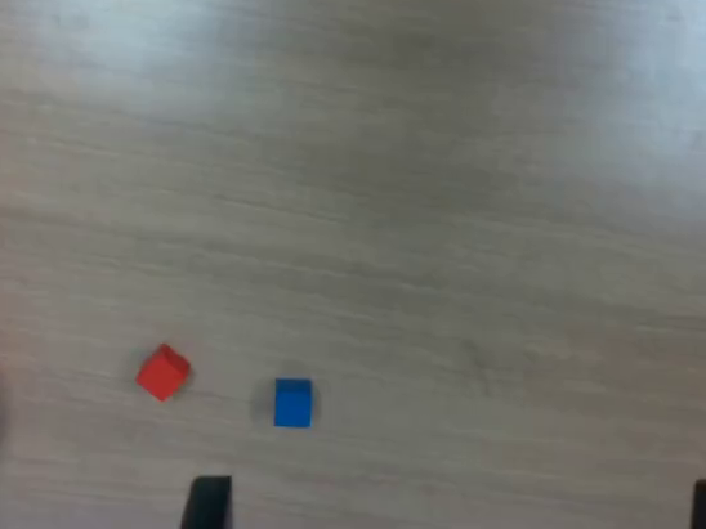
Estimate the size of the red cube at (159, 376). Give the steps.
Real size ~ 3.3 cm
Opposite edges: (148, 391), (179, 354)
Size in pixels = sqrt((179 - 148)**2 + (391 - 354)**2) = 48 px
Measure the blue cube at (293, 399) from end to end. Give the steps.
Real size ~ 3.3 cm
Opposite edges: (293, 379), (293, 426)
Size in pixels = 426 - 379 = 47 px
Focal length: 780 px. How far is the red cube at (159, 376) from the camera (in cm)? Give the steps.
Depth = focal length * real size / size in pixels = 780 * 3.3 / 48 = 53.6 cm
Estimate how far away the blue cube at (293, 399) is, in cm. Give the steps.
Depth = focal length * real size / size in pixels = 780 * 3.3 / 47 = 54.8 cm
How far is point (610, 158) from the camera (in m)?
0.534
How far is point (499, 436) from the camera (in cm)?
57.6
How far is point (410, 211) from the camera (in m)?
0.541
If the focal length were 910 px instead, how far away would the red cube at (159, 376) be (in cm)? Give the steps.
Depth = focal length * real size / size in pixels = 910 * 3.3 / 48 = 62.6 cm
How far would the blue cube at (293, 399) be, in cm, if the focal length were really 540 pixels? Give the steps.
Depth = focal length * real size / size in pixels = 540 * 3.3 / 47 = 37.9 cm
